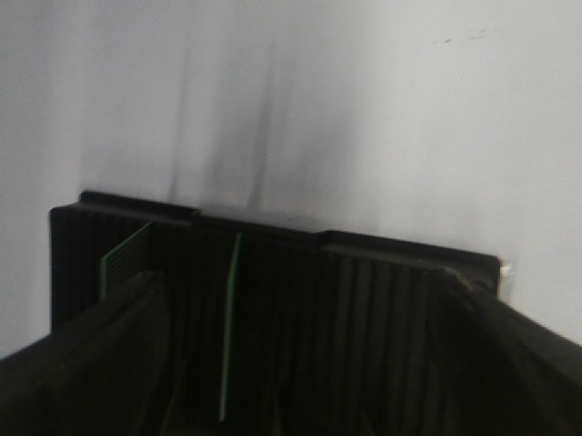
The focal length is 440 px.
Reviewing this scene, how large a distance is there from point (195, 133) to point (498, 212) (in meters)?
0.188

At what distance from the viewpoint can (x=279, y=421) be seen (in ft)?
0.732

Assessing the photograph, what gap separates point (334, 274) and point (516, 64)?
0.476 feet

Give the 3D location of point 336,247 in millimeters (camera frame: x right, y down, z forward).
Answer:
(24, 27, 241)

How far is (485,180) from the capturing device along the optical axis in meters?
0.239

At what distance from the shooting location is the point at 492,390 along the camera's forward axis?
0.273ft

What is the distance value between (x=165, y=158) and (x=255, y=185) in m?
0.068

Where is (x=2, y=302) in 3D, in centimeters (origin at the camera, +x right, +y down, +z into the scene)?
(-22.0, 8.0, 34.2)

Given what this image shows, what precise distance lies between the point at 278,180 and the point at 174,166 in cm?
7.5

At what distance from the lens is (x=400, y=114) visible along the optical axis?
253 millimetres

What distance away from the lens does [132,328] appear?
9.1cm

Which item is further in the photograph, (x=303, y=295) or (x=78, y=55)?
(x=78, y=55)

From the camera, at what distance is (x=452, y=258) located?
0.242 meters

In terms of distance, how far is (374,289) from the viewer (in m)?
0.223

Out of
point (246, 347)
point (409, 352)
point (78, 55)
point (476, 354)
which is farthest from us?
point (78, 55)

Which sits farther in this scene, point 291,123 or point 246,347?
point 291,123

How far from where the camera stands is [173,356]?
25.9cm

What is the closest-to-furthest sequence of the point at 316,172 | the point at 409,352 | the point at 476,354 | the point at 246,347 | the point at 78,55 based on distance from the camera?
the point at 476,354 < the point at 409,352 < the point at 246,347 < the point at 316,172 < the point at 78,55

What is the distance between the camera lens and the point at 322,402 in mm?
232

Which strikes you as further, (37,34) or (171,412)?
(37,34)

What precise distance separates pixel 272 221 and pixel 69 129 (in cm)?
16.8

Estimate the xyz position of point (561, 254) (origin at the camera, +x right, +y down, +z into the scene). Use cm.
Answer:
(13.6, 2.9, 22.8)

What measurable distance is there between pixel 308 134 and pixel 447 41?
92 millimetres
